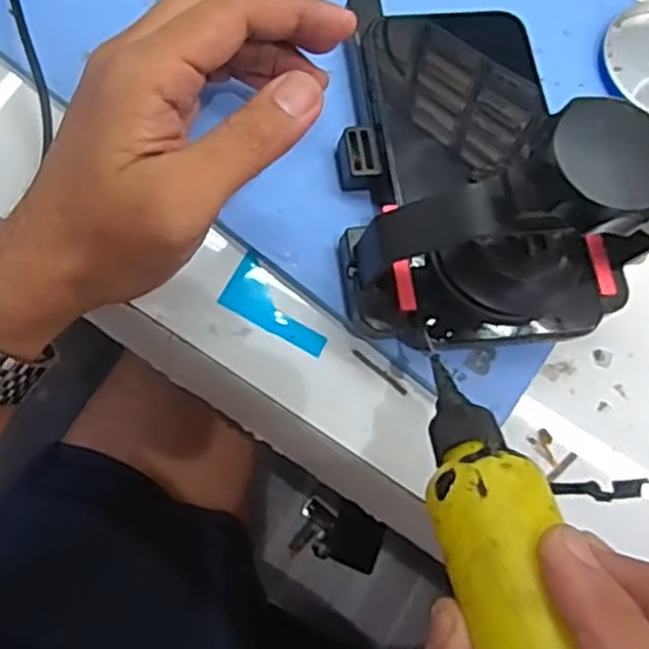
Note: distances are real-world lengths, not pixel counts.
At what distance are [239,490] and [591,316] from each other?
0.28m

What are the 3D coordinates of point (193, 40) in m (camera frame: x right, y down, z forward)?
(-0.045, -0.097, 0.234)

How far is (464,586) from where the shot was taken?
0.693 feet

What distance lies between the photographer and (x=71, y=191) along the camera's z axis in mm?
231

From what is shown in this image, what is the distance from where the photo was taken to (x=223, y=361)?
0.976ft

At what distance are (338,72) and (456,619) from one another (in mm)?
227

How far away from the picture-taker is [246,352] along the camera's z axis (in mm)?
300

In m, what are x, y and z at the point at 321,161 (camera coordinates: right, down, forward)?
(-0.003, -0.073, 0.319)

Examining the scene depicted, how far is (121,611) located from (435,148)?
324 mm

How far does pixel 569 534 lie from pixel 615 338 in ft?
0.49

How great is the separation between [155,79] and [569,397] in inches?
8.31

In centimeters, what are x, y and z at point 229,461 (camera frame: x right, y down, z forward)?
(-6.8, 9.2, 49.6)

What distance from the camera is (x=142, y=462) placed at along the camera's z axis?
0.46 meters

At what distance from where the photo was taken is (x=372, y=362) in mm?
308

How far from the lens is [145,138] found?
226mm

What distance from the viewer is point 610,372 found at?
0.33 m

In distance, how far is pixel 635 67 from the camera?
35.5 centimetres
